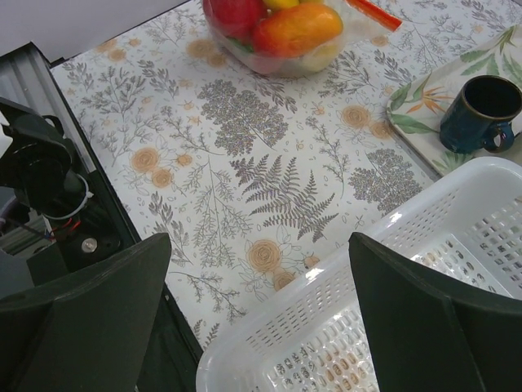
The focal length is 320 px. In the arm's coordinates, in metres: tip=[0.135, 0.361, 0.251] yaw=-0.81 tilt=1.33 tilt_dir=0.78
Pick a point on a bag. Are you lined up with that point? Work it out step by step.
Bag: pixel (277, 32)
Where the gripper would land if lowered vertically: (274, 307)
Offset right in the picture ≈ 0.011 m
Offset up in the picture ≈ 0.303 m
Picture right, in the arm's axes = (cos(yaw), sin(yaw)) = (cos(-0.81), sin(-0.81)) = (0.689, -0.724)
Picture up, in the arm's axes = (-sin(yaw), cos(yaw)) = (0.724, 0.689)
Move = offset right × picture right + offset up × picture up = 0.011 × (0.689, -0.724) + 0.303 × (0.724, 0.689) = (0.227, 0.201) m
Goal = tip + move = (0.135, 0.361) + (0.227, 0.201) = (0.362, 0.562) m
Length of the move = √(0.227² + 0.201²) = 0.303 m
Lined up (within 0.02 m)? 0.303 ≥ 0.02, so no
